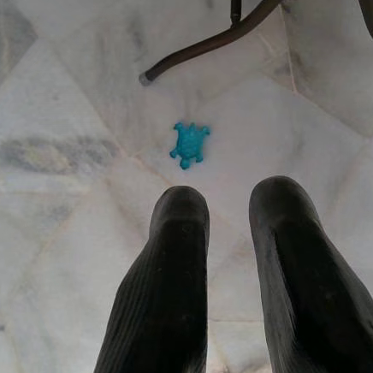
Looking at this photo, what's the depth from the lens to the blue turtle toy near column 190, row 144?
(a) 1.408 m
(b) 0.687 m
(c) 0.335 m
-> b
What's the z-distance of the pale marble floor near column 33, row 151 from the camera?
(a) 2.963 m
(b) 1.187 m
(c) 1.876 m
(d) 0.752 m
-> d
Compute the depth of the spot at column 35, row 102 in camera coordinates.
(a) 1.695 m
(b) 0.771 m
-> b
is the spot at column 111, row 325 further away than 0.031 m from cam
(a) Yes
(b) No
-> a
